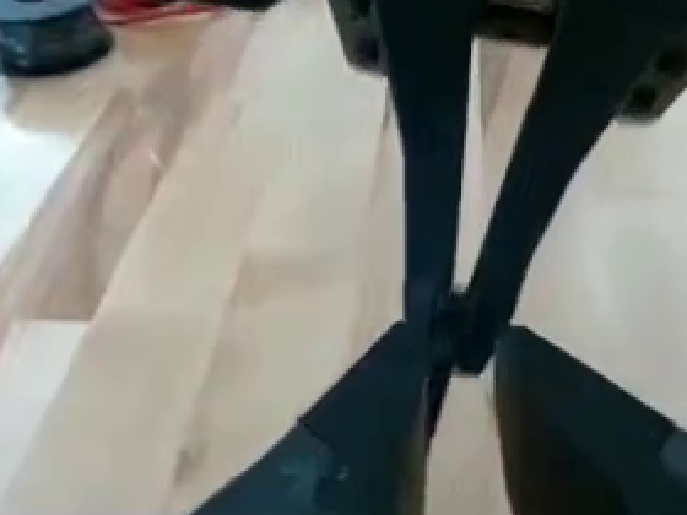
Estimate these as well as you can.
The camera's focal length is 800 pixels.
Guess how far the point at (x=658, y=273) is from the lens. About 11.7 inches.
How far away does the point at (x=33, y=307) sit from the point where this was shot? It's roughly 11.8 inches from the lens.
how far between the point at (x=52, y=293) and the point at (x=33, y=307) Straight line: 0.4 inches.
Compute the depth of the point at (x=293, y=290) in camera coordinates. About 11.9 inches from the camera.
